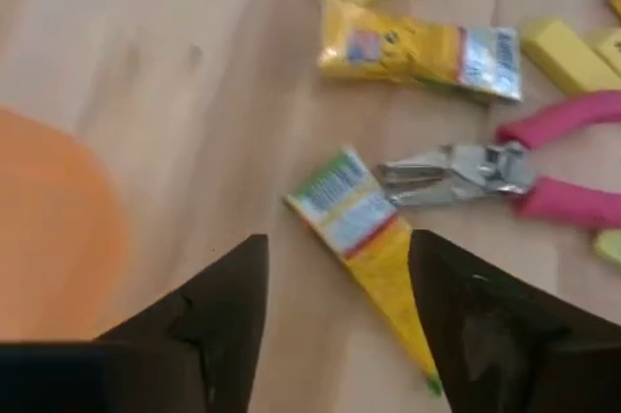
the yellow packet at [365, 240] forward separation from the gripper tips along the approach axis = 0.052 metres.
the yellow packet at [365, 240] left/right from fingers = Right: 0.013 metres.
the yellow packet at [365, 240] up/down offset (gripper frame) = Down: 0.026 metres.
